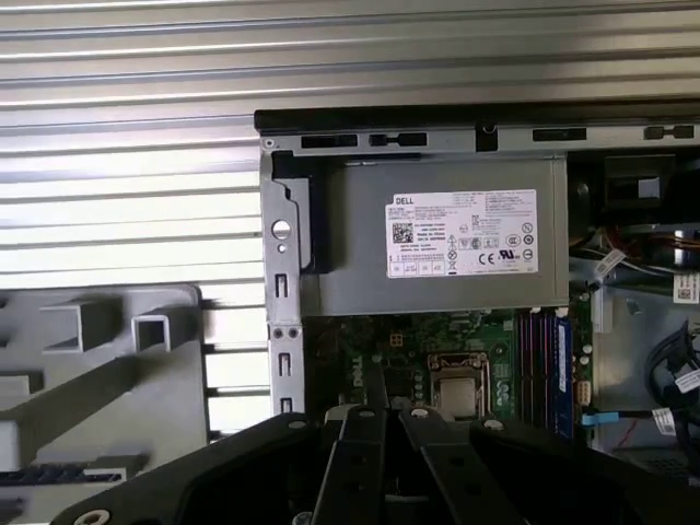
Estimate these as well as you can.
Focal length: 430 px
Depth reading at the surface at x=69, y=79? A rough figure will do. 369 mm
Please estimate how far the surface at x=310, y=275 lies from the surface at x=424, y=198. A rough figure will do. 70 mm
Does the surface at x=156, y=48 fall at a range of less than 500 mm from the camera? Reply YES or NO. YES
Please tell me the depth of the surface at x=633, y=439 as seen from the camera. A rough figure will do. 389 mm
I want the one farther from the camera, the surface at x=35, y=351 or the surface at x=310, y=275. the surface at x=35, y=351
